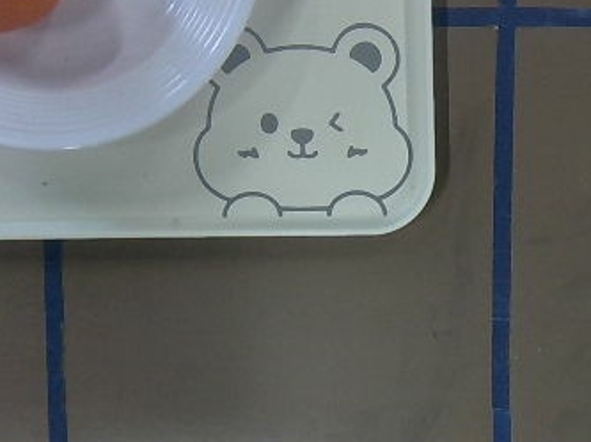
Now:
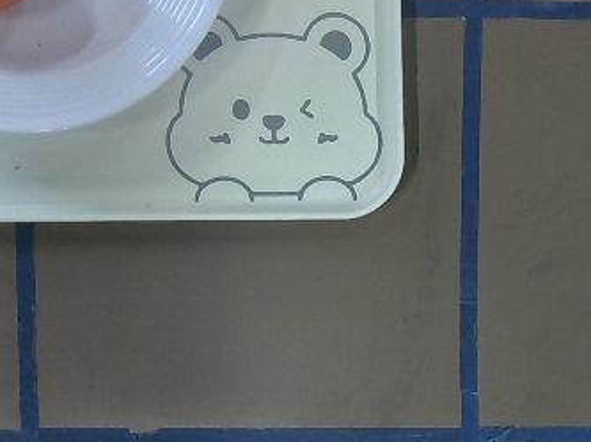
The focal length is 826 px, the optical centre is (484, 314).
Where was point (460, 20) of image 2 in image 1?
[492, 29]
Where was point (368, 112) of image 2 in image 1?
[398, 125]
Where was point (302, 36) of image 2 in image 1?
[331, 48]
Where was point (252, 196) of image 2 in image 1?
[281, 211]
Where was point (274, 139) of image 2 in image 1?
[302, 153]
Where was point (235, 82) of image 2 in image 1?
[263, 95]
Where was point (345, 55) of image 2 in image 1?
[374, 67]
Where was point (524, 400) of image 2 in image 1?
[558, 419]
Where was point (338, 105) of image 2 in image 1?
[367, 118]
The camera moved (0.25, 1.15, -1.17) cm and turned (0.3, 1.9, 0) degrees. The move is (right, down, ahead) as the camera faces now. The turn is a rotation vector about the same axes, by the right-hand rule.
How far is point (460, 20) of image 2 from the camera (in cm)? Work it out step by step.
In image 1: (492, 29)
Lens distortion: small
With the camera's turn undone = (492, 29) rotated by (-0.3, -1.9, 0) degrees = (465, 34)
Shift in y = 34 - 20 = 14 px
Pixels from centre = 34 - 314 = -280 px
Depth = (focal length · move down - pixels from centre · move ahead) / shift = (826 · 1.15 - (-280) · (-1.17)) / 14 = (949.9 - 327.6) / 14 = 622.3 / 14 = 44.4 cm
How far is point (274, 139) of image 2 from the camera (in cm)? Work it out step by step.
In image 1: (302, 153)
Lens distortion: small
With the camera's turn undone = (302, 153) rotated by (-0.3, -1.9, 0) degrees = (273, 156)
Shift in y = 156 - 139 = 17 px
Pixels from centre = 156 - 314 = -158 px
Depth = (focal length · move down - pixels from centre · move ahead) / shift = (826 · 1.15 - (-158) · (-1.17)) / 17 = (949.9 - 184.86) / 17 = 765.04 / 17 = 45.0 cm
